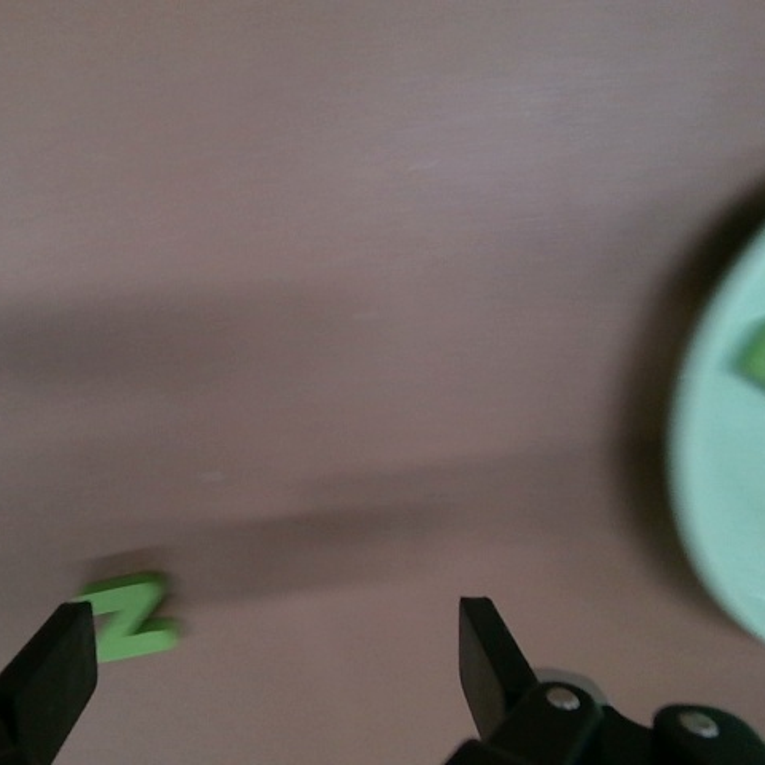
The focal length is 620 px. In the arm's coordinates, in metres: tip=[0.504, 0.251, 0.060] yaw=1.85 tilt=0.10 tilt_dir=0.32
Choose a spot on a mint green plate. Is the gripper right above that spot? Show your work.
Mint green plate: pixel (748, 413)
Spot straight below the gripper: (285, 508)
Error right in the picture: about 0.164 m
Error up in the picture: about 0.035 m
Picture right, in the arm's axes = (cos(yaw), sin(yaw)) = (cos(1.85), sin(1.85)) = (-0.276, 0.961)
Picture up, in the arm's axes = (-sin(yaw), cos(yaw)) = (-0.961, -0.276)
Move = error right * picture right + error up * picture up = 0.164 * (-0.276, 0.961) + 0.035 * (-0.961, -0.276) = (-0.079, 0.148) m
New position = tip + move = (0.504, 0.251) + (-0.079, 0.148) = (0.425, 0.399) m
Distance to move = sqrt((-0.079)^2 + 0.148^2) = 0.168 m
Lined up (within 0.02 m)? 0.168 >= 0.02, so no
